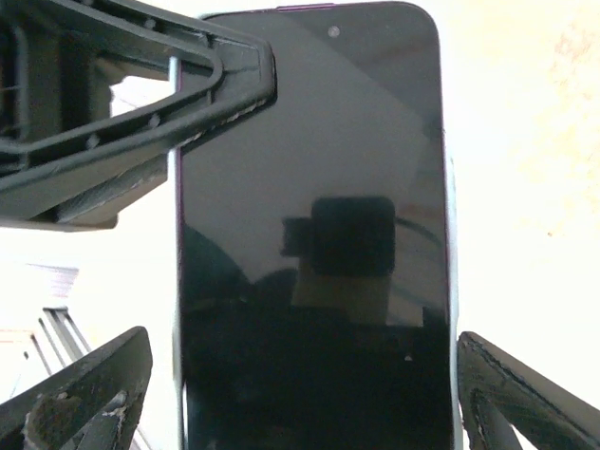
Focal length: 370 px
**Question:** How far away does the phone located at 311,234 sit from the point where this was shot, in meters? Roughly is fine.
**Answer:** I'd estimate 0.09 meters.

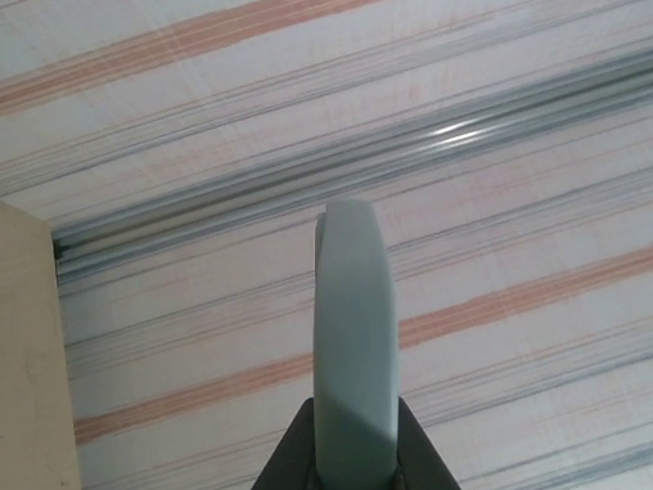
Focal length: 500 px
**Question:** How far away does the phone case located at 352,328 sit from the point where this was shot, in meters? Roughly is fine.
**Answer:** I'd estimate 0.08 meters.

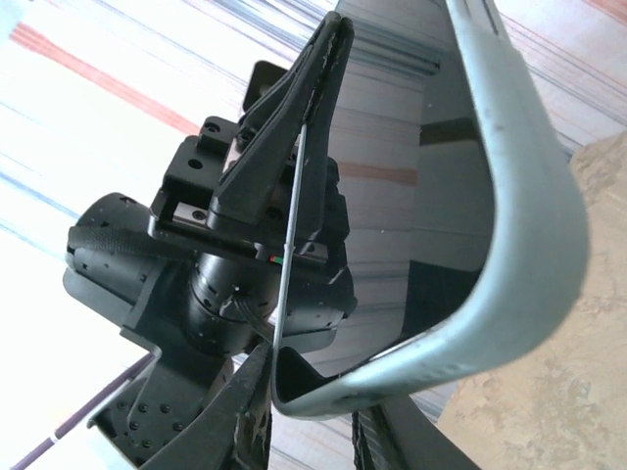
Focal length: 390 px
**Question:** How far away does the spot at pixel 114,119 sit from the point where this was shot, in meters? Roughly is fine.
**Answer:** I'd estimate 0.66 meters.

